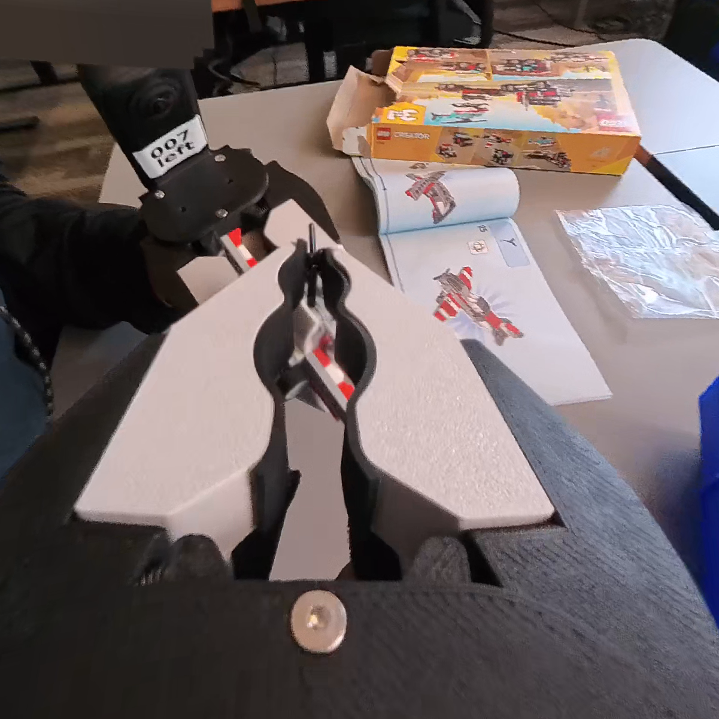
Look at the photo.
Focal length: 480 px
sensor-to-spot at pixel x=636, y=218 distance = 45.5cm
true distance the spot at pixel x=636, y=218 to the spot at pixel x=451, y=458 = 47.2cm
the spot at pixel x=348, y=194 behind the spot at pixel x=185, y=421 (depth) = 41.4cm
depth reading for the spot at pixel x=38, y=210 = 32.9cm
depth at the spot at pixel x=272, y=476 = 7.4cm
